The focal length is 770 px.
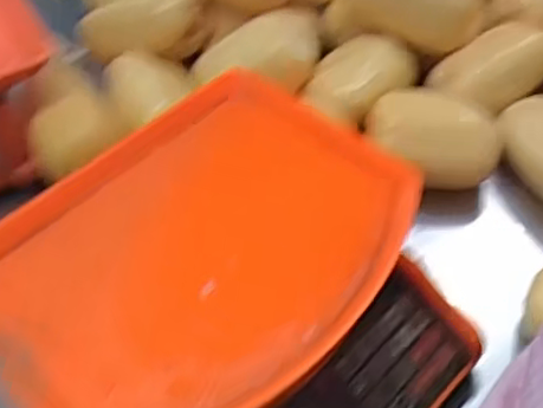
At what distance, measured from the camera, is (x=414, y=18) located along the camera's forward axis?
2.360ft

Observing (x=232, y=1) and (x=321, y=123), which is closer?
(x=321, y=123)

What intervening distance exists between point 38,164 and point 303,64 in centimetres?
25.0

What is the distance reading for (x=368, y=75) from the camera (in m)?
0.709

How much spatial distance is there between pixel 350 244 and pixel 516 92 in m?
0.276

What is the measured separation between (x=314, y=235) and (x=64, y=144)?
0.796 ft

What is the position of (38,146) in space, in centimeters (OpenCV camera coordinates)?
(-19.1, -4.8, 66.6)

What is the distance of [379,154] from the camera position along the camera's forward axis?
1.874 ft

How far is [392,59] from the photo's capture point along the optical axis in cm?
71.8

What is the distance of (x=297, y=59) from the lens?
0.726 metres

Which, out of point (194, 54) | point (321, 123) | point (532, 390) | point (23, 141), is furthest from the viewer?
point (194, 54)

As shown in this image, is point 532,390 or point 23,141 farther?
point 23,141

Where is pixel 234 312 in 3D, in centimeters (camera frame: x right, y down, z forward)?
(-2.3, 7.1, 50.7)

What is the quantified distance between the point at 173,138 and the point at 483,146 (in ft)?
0.906

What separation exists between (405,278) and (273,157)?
127 mm

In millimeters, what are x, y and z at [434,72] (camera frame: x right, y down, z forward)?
(153, -123, 714)

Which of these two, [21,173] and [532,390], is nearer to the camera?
[532,390]

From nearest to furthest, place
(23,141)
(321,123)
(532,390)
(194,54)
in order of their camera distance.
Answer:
1. (532,390)
2. (321,123)
3. (23,141)
4. (194,54)

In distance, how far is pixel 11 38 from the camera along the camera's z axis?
66.9 centimetres

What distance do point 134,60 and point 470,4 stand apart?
0.317m

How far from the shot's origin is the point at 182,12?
73.6 centimetres

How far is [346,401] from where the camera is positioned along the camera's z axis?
51.5 centimetres

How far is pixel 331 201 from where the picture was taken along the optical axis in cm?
54.8
